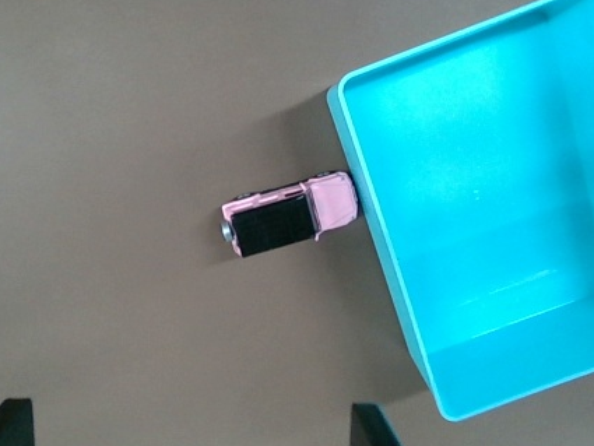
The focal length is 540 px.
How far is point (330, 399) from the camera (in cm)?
58.4
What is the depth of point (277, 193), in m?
0.51
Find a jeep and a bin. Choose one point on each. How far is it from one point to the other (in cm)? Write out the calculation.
Jeep: pixel (287, 216), depth: about 50.0 cm
Bin: pixel (508, 199), depth: about 54.6 cm
Difference across the image: about 23.0 cm
Depth difference = 54.6 - 50.0 = 4.6 cm
Total distance = sqrt(difference across the image^2 + depth difference^2) = sqrt(23.0^2 + 4.6^2) = 23.5 cm
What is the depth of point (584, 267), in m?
0.56
